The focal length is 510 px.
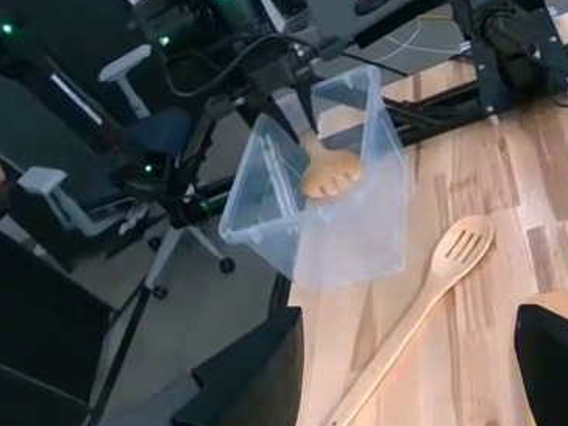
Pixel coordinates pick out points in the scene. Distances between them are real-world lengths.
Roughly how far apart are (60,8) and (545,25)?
8.983ft

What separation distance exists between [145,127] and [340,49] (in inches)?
78.41

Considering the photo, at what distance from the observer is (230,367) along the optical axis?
77 millimetres

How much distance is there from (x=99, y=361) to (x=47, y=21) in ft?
5.48

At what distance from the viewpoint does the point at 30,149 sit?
222.1 centimetres

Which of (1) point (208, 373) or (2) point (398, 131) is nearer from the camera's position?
(1) point (208, 373)

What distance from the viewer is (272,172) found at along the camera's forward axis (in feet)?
2.38

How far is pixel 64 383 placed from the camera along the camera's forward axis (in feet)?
7.19

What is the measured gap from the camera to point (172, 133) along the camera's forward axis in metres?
2.34

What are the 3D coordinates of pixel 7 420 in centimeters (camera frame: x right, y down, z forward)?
(-95.2, 72.7, 189.8)

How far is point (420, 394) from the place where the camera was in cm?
47.9

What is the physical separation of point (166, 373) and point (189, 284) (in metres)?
0.46

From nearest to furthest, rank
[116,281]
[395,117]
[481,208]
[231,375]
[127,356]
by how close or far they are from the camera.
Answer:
[231,375] < [481,208] < [395,117] < [127,356] < [116,281]

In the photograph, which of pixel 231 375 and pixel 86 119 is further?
pixel 86 119

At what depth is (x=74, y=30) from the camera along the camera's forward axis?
2829 millimetres

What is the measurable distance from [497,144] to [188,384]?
0.66 meters

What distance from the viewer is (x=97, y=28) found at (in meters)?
2.97

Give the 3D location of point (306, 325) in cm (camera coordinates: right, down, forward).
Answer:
(3.0, 14.1, 63.2)

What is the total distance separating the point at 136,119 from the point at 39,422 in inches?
54.25

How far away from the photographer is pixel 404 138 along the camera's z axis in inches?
29.47

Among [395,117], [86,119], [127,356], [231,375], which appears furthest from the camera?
[127,356]

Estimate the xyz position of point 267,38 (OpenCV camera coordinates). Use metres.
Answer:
(-0.015, -0.195, 0.585)

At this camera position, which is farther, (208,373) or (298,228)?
(298,228)
